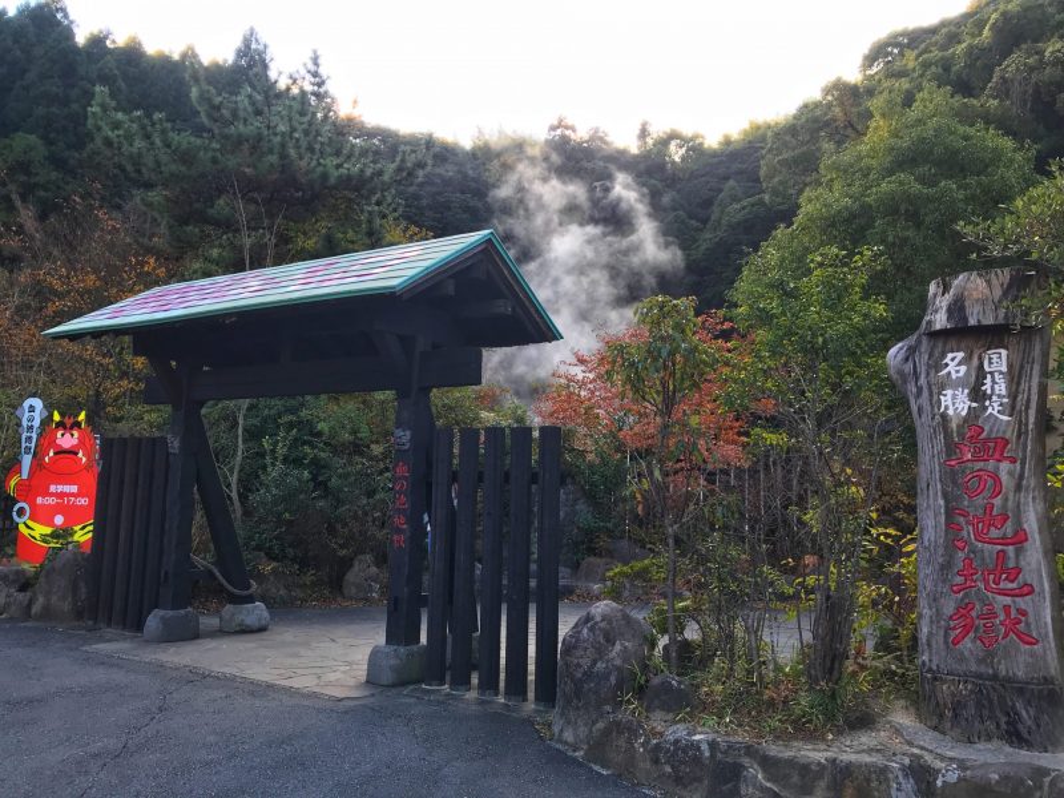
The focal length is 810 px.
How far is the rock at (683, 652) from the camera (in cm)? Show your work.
Edge pixels: (660, 651), (696, 651)
True size: about 21.8 cm
Apparent size = 696 - 660 = 36 px
Distance from the camera = focal length * true size / apparent size = 810 * 21.8 / 36 = 490.5 cm
